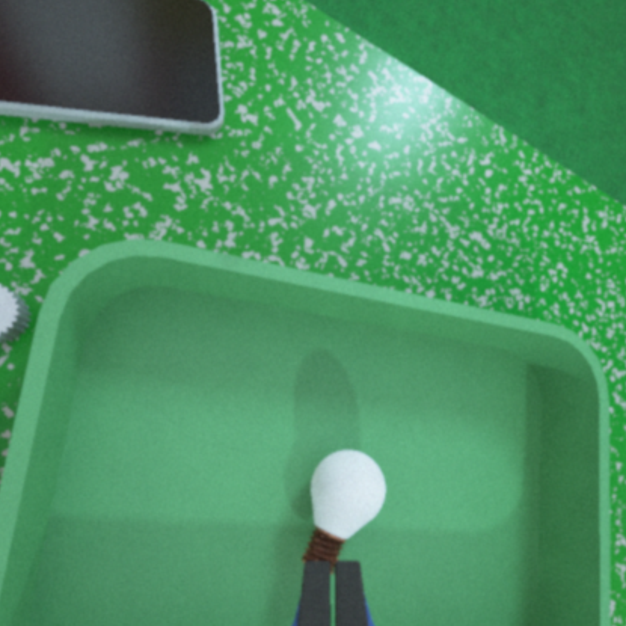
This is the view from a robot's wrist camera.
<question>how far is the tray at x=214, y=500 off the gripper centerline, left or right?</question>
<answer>Left 5.6 cm.</answer>
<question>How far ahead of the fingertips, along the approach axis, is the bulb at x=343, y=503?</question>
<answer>Around 7.7 cm.</answer>
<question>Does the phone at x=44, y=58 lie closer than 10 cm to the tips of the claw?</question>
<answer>No.</answer>
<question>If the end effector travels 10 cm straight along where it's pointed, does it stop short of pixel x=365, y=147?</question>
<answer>Yes.</answer>
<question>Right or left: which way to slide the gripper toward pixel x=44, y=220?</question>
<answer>Left.</answer>
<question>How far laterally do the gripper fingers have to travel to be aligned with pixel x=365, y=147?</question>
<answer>Right 2.1 cm.</answer>
